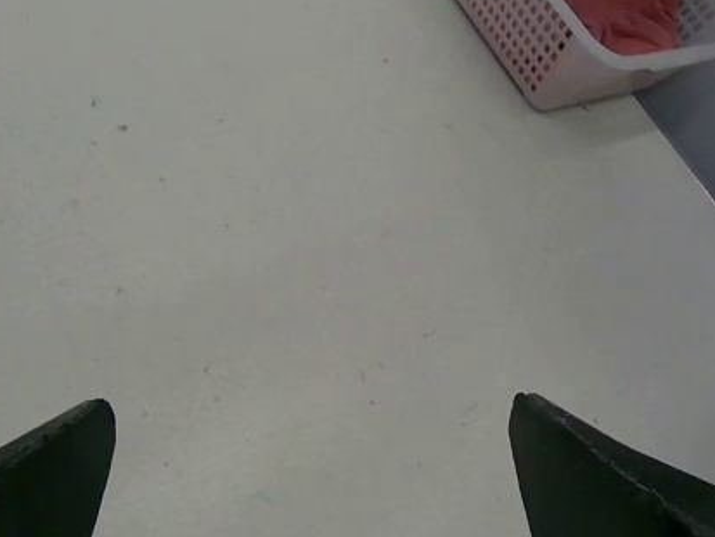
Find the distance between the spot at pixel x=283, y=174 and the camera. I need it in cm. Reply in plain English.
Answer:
49.2 cm.
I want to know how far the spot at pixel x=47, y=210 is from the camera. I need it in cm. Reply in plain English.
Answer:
I'd estimate 40.9 cm.
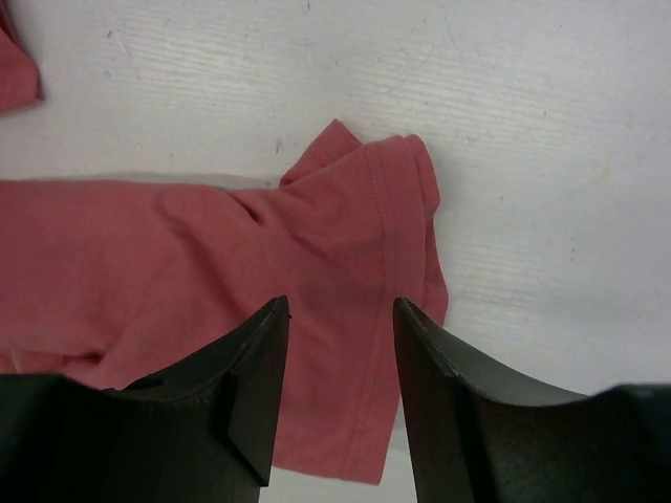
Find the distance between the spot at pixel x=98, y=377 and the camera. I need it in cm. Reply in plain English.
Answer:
19.5 cm.
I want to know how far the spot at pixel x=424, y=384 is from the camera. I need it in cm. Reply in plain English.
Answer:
I'd estimate 9.4 cm.
